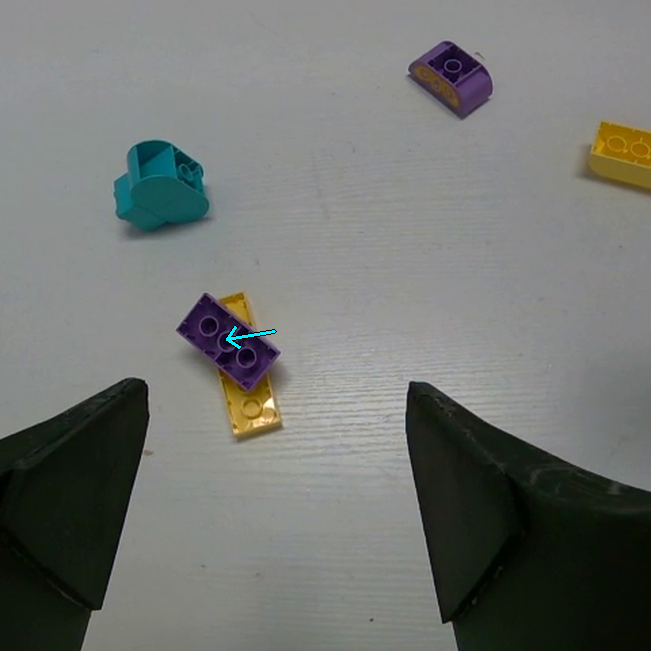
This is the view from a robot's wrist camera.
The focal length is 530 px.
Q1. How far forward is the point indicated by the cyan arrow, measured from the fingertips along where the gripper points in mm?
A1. About 131 millimetres.

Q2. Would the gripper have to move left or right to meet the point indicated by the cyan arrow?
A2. The point indicated by the cyan arrow? left.

